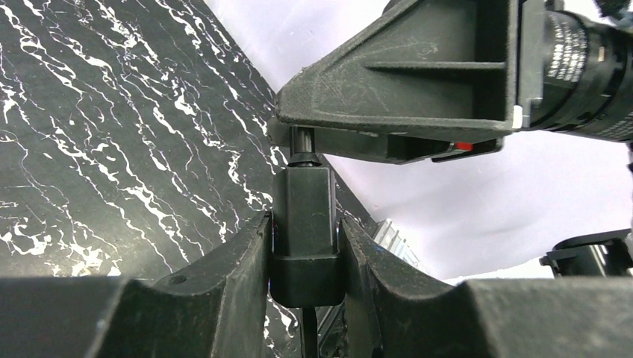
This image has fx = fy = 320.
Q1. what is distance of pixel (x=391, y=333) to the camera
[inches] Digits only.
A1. 2.3

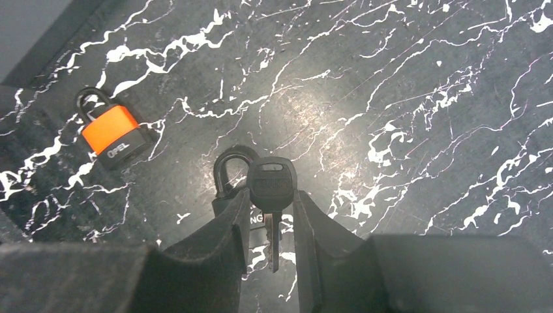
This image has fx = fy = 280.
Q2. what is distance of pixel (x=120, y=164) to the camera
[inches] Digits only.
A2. 10.4

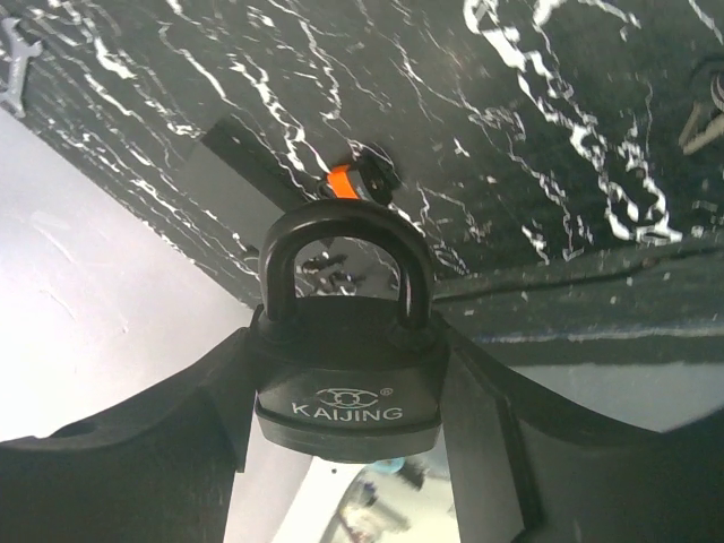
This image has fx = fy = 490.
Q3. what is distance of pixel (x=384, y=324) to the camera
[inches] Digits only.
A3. 5.1

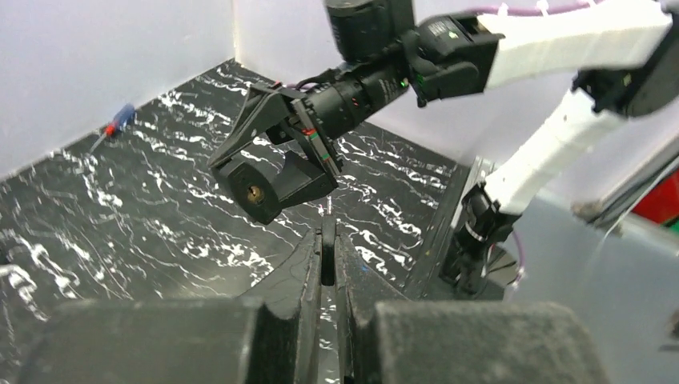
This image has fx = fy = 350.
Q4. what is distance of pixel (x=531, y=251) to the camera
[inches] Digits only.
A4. 27.2

